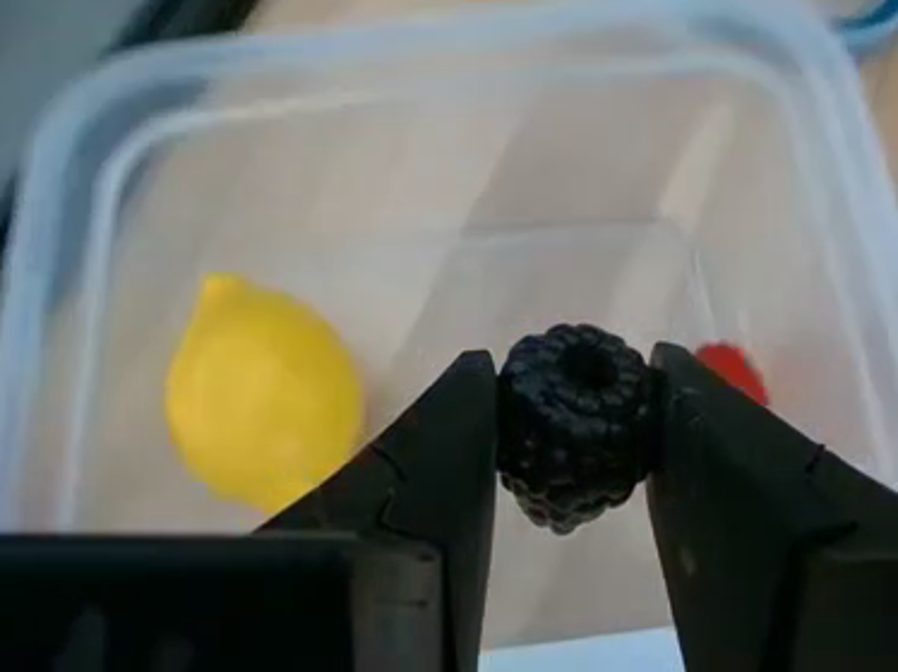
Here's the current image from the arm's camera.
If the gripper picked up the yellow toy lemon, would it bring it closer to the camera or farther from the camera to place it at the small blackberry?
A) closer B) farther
A)
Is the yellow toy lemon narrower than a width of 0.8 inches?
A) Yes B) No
B)
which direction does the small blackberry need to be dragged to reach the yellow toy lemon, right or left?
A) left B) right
A)
